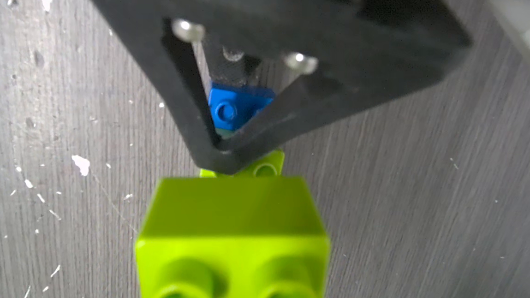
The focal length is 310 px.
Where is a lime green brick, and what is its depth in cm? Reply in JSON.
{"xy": [233, 244], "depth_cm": 5.7}
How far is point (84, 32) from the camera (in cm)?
13.7
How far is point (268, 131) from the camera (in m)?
0.082
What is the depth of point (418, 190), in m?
0.177
